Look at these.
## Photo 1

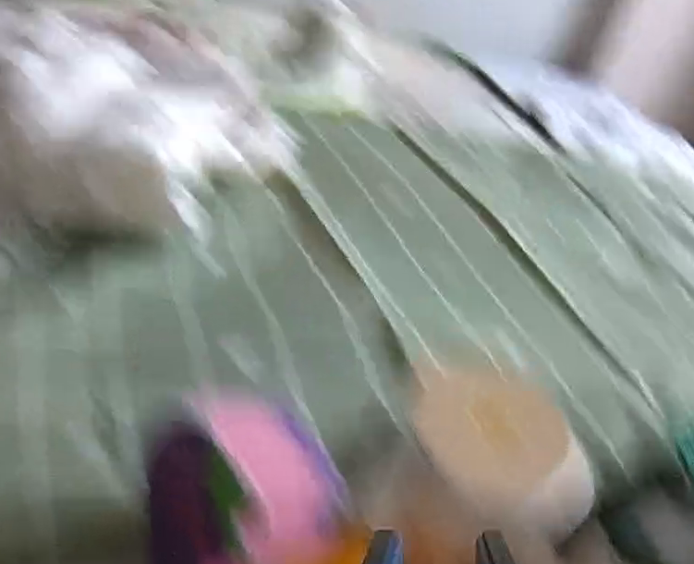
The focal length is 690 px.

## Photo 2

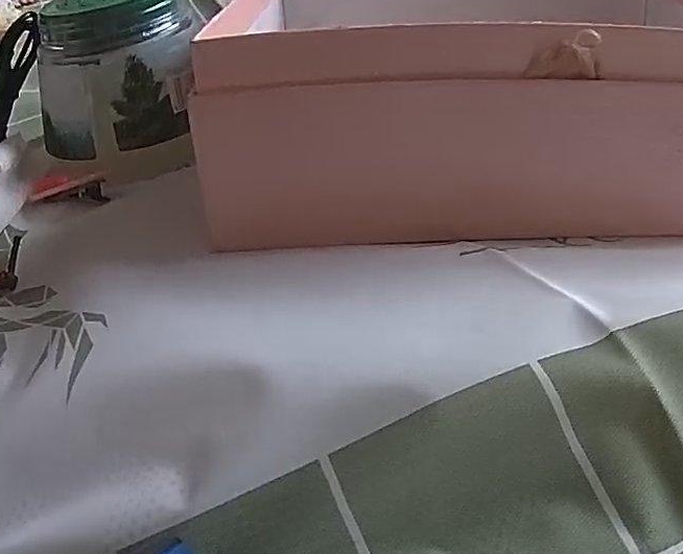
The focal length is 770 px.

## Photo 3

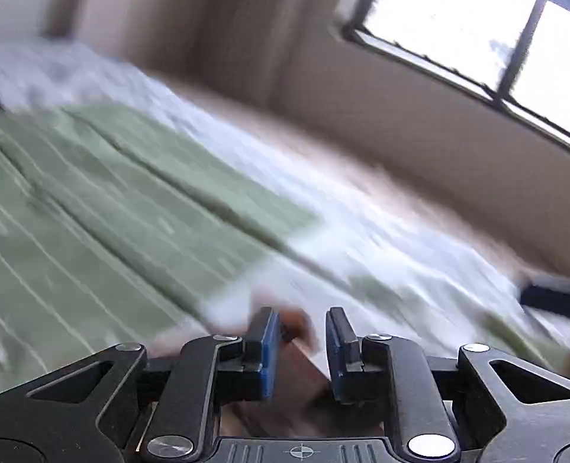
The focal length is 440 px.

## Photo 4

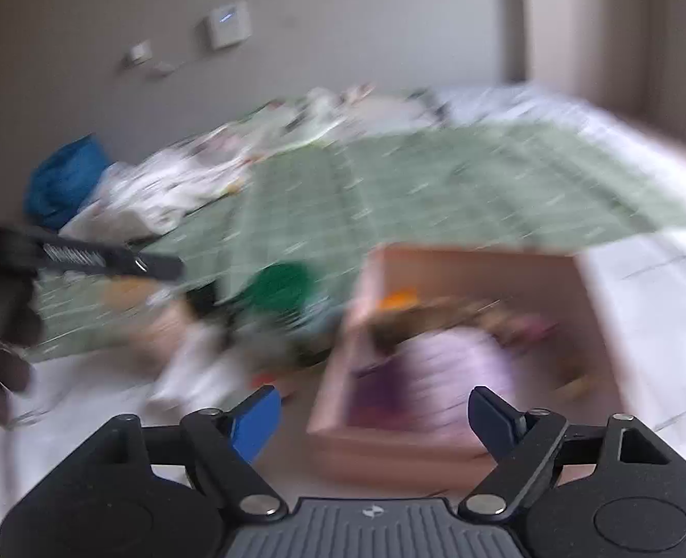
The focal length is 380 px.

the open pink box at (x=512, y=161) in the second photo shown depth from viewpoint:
22.2 cm
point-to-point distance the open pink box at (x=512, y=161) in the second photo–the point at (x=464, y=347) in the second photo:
7.4 cm
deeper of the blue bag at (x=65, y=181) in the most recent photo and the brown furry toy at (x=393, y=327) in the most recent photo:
the blue bag
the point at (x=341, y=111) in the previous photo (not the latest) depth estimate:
173.1 cm
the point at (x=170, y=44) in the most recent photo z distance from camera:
120.2 cm
